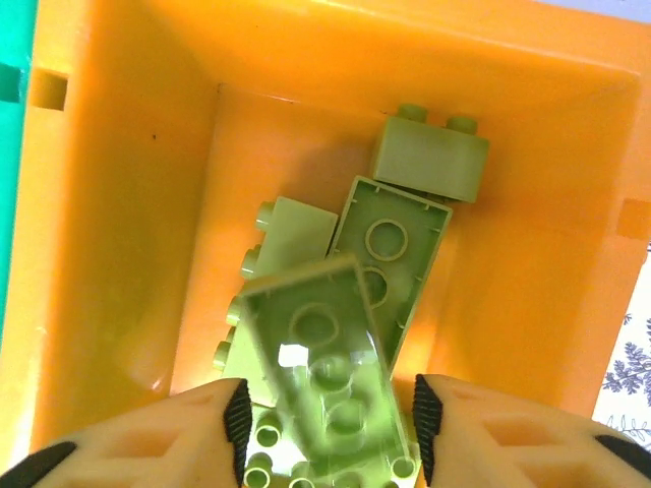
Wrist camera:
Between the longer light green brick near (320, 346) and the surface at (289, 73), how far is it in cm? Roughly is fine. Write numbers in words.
Eight centimetres.

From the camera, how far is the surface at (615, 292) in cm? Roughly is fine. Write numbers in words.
Eight centimetres.

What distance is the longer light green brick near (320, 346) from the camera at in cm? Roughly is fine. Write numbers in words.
Eleven centimetres.

